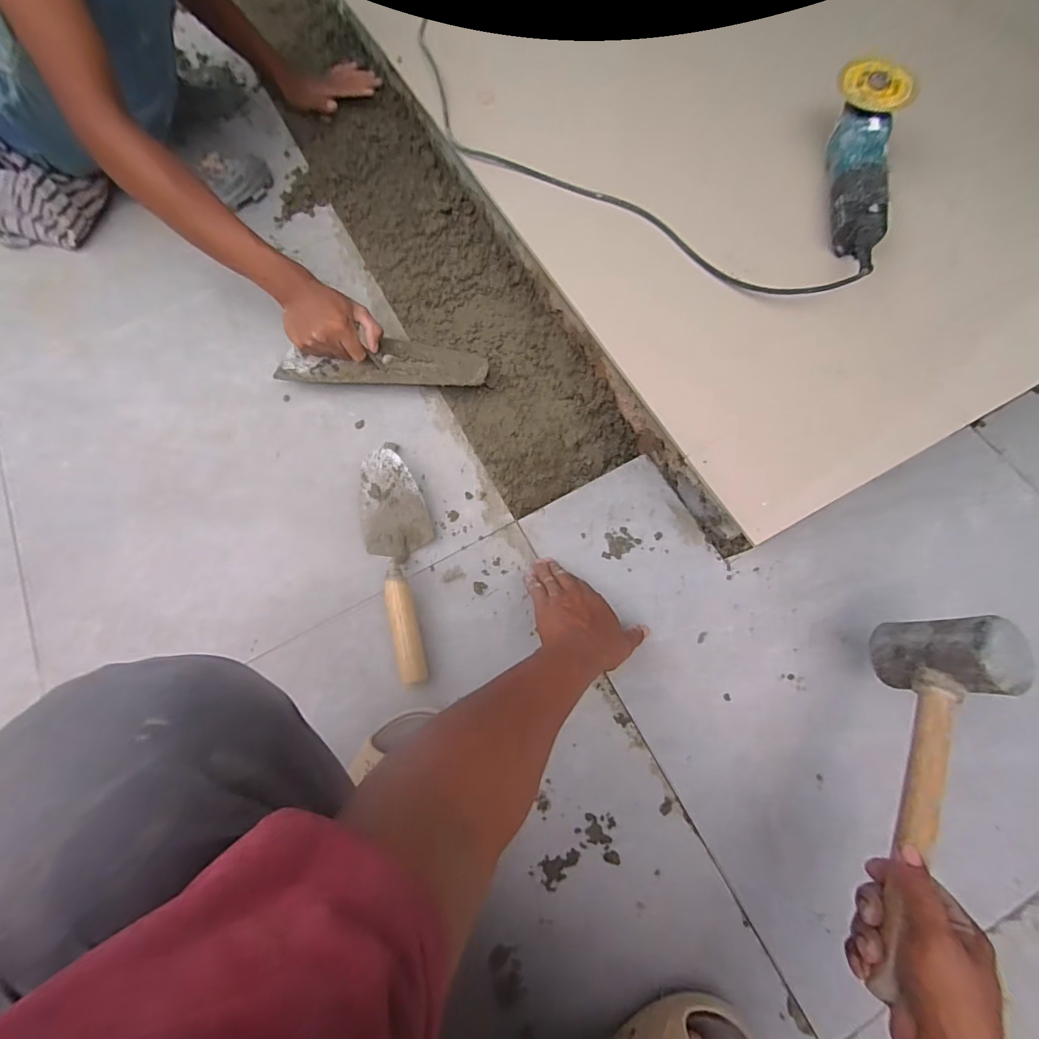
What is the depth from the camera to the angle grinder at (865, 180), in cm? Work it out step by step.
Opposite edges: (900, 66), (858, 276)
Real size across the view ≈ 28.3 cm
Size in pixels = √((900 - 858)² + (276 - 66)²) = 214 px
Focal length ≈ 480 px
Depth = focal length × real size / size in pixels = 480 × 28.3 / 214 = 63.5 cm
